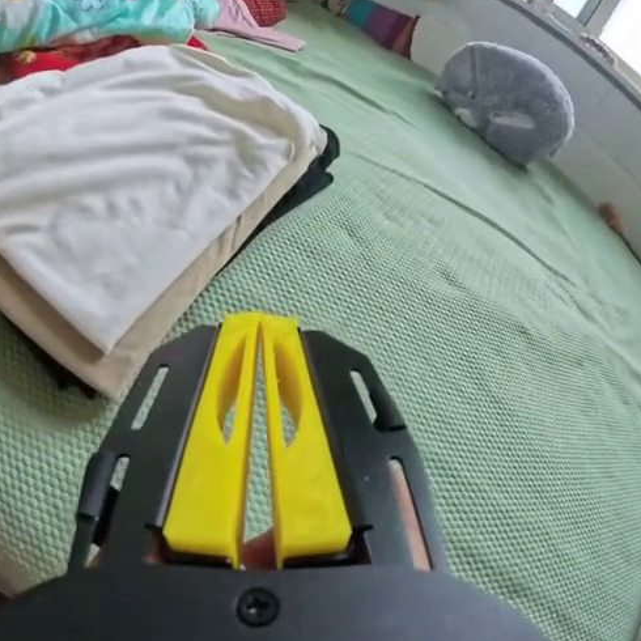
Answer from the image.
The z-distance from the camera to the white short sleeve located at x=123, y=177 is 263mm.
The camera's distance to the green bed located at x=475, y=322 comes out to 447mm.
The segment joining the green bed located at x=475, y=322 and the surface at x=139, y=513 has a length of 454mm.
The z-distance from the camera to the beige garment located at x=33, y=310 is 216mm.
Relative to the camera, the surface at x=175, y=4 sits at a depth of 479mm.
